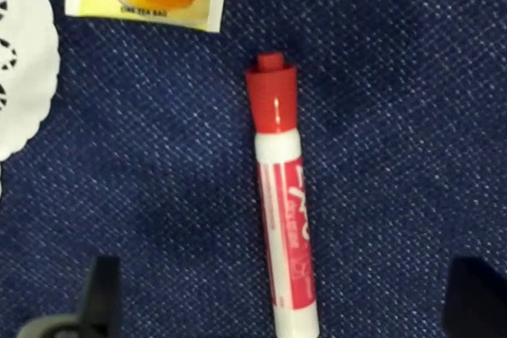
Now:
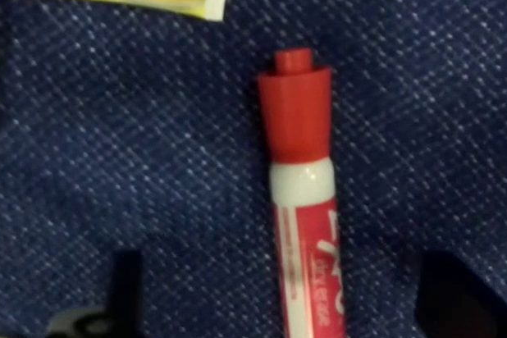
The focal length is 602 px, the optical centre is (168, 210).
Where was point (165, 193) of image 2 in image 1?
[180, 156]
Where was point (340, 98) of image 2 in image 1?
[303, 85]
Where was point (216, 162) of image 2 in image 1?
[216, 134]
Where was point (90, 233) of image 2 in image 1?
[124, 187]
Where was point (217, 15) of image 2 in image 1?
[215, 29]
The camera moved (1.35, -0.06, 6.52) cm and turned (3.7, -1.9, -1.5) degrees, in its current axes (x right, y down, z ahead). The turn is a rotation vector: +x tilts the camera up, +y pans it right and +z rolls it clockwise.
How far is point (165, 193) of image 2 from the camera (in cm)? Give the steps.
Same point in image 1: (180, 156)
Lens distortion: small
Corrected for the turn = (180, 156) rotated by (-3.7, 1.9, 1.5) degrees = (201, 196)
Shift in x = 201 - 165 = 36 px
Pixels from centre = 201 - 168 = 33 px
Depth = (focal length · move right - pixels from centre · move ahead) / shift = (602 · 1.35 - 33 · 6.52) / 36 = (812.7 - 215.16) / 36 = 597.54 / 36 = 16.6 cm
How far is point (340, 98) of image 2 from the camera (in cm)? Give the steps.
Same point in image 1: (303, 85)
Lens distortion: small
Corrected for the turn = (303, 85) rotated by (-3.7, 1.9, 1.5) degrees = (325, 128)
Shift in y = 128 - 98 = 30 px
Pixels from centre = 128 - 210 = -82 px
Depth = (focal length · move down - pixels from centre · move ahead) / shift = (602 · (-0.06) - (-82) · 6.52) / 30 = (-36.12 - (-534.64)) / 30 = 498.52 / 30 = 16.6 cm
